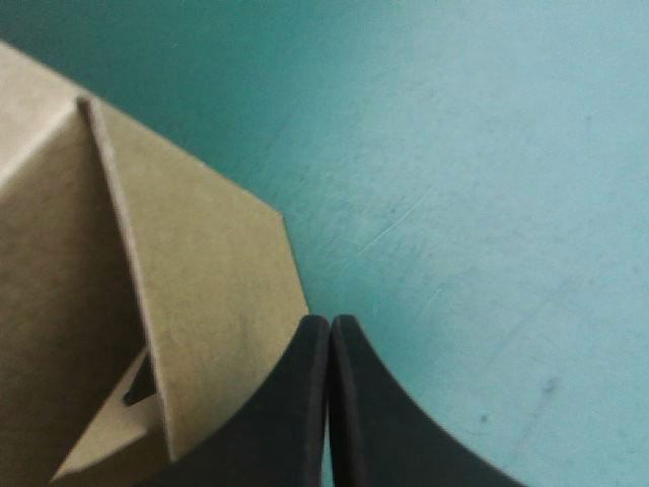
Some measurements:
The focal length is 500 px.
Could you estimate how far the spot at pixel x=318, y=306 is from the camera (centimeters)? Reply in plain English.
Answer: Roughly 27.1 cm.
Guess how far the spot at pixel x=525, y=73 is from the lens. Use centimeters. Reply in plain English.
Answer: 27.8 cm, roughly.
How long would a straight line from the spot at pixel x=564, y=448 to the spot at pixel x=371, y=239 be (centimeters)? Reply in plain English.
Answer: Straight line: 14.1 cm.
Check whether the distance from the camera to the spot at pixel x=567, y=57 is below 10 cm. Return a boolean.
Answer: false
